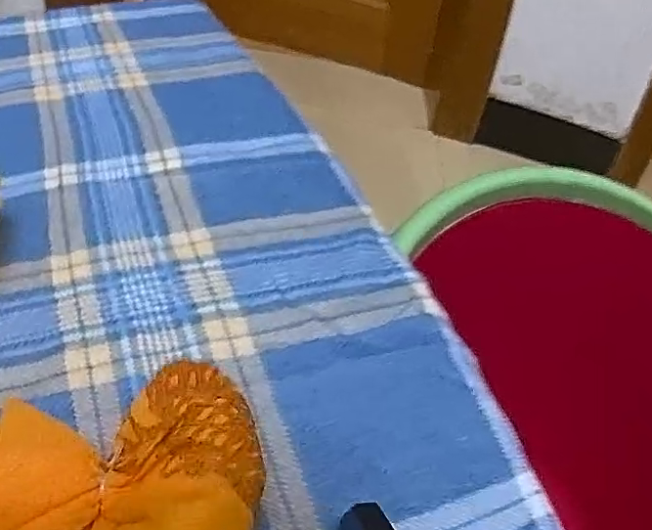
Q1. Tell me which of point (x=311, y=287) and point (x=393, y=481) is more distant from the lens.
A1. point (x=311, y=287)

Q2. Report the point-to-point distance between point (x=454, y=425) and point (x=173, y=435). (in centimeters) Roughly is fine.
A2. 8 centimetres

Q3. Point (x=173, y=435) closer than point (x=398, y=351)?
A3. yes

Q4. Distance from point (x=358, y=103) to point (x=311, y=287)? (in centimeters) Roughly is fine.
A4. 127 centimetres

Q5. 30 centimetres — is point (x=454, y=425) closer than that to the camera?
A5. yes

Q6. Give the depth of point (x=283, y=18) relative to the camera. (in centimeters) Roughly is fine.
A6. 146 centimetres

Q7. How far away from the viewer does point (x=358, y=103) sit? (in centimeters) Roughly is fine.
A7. 139 centimetres

